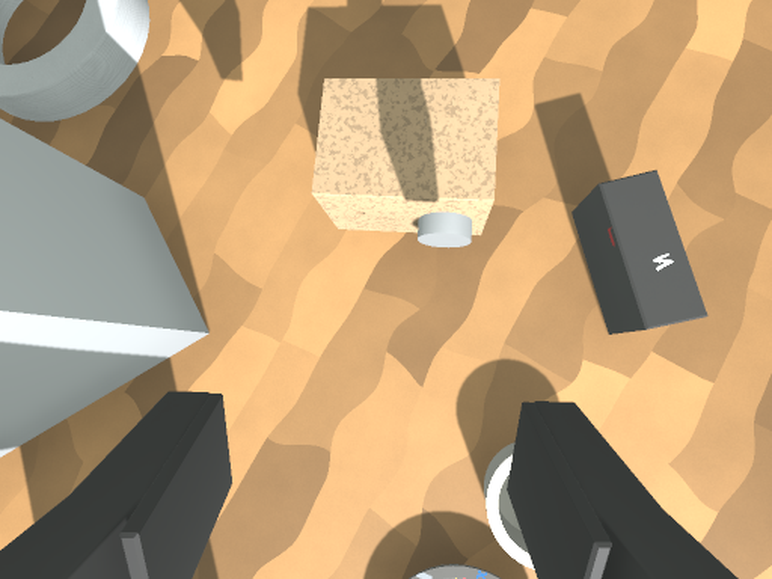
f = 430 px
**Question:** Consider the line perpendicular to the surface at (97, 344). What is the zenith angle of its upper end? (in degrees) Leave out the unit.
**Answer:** 90

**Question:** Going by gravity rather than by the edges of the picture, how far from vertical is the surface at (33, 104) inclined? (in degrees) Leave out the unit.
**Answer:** 0

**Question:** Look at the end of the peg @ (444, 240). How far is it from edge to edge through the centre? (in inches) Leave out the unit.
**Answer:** 1

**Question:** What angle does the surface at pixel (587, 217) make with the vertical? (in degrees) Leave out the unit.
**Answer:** 0

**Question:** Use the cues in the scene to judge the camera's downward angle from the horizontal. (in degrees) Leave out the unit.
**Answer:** 79

